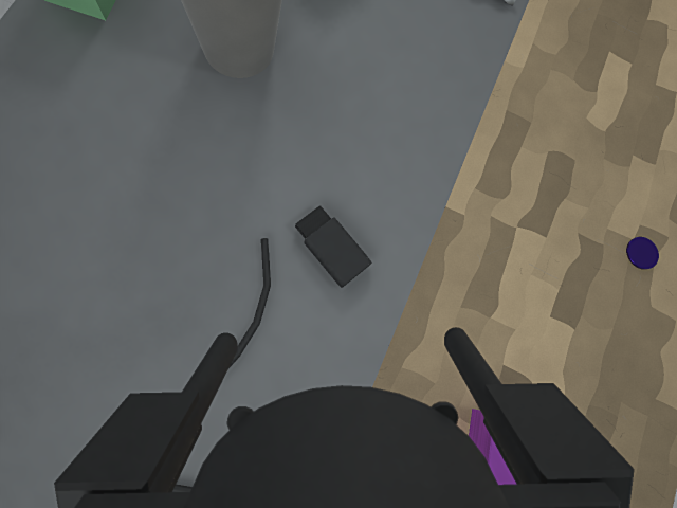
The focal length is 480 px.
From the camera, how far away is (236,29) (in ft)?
0.909

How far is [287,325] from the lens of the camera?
298 millimetres

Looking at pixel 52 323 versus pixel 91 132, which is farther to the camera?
pixel 91 132

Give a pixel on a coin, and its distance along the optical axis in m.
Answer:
[642,253], 0.337 m

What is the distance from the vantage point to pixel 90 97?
0.318m

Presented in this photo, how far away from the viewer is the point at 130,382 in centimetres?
28.0

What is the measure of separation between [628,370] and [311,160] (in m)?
0.253

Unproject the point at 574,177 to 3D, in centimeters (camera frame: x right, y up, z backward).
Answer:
(17.1, 5.6, -34.7)

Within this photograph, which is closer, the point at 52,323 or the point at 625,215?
the point at 52,323

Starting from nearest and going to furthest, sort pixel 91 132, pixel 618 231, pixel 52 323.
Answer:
1. pixel 52 323
2. pixel 91 132
3. pixel 618 231

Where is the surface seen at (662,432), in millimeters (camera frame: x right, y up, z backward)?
(210, -115, -310)

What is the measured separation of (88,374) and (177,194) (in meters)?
0.120

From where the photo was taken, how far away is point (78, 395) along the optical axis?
27.5 cm

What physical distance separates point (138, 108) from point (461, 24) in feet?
0.805

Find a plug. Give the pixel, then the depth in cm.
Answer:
(332,246), 30.3 cm

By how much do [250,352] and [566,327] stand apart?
0.681 feet

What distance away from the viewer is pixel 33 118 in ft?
1.017

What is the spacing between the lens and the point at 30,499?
260 millimetres

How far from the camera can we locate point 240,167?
31.9 centimetres
